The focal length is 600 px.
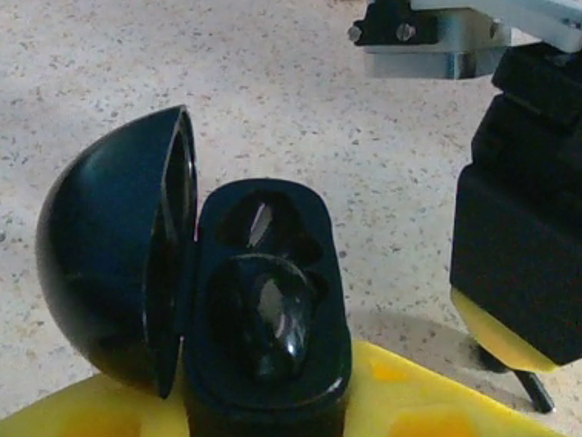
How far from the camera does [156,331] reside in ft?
0.213

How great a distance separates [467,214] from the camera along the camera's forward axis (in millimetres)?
172

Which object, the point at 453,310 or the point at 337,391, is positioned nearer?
the point at 337,391

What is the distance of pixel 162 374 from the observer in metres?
0.067

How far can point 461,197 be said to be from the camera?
170 millimetres

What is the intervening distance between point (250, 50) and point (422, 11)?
165 mm

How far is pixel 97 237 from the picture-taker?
0.063 m

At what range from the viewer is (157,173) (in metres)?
0.071

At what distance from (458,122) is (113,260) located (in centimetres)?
29.3

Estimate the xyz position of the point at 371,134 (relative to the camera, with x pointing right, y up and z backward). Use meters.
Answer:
(0.041, 0.043, -0.307)

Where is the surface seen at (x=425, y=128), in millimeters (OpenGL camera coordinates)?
(71, 48, -319)

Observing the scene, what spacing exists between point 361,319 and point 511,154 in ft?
0.320

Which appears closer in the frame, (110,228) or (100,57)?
(110,228)

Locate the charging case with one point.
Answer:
(271,408)

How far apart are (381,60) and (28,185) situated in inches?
5.95

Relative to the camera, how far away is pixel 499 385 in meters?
0.230

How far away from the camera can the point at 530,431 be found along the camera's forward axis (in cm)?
6.7

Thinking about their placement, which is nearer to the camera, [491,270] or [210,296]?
[210,296]
